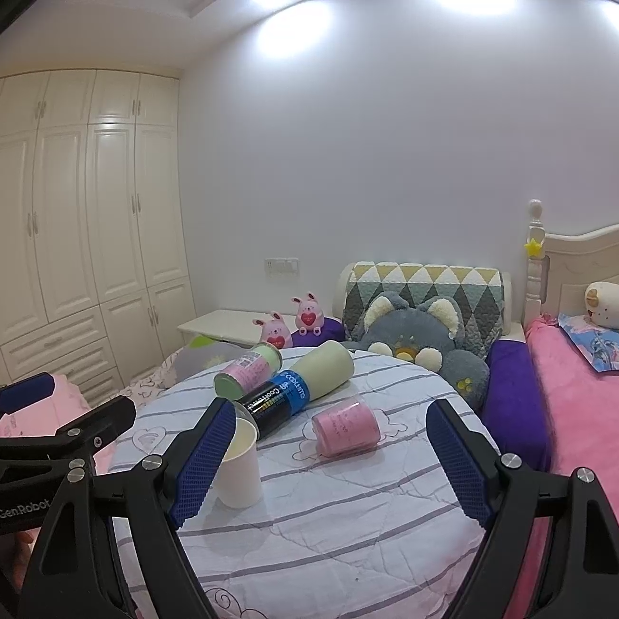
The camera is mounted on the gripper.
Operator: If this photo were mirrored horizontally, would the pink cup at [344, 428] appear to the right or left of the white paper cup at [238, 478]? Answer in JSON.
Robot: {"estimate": "left"}
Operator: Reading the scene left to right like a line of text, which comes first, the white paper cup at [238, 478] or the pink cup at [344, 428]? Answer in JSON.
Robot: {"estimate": "the white paper cup"}
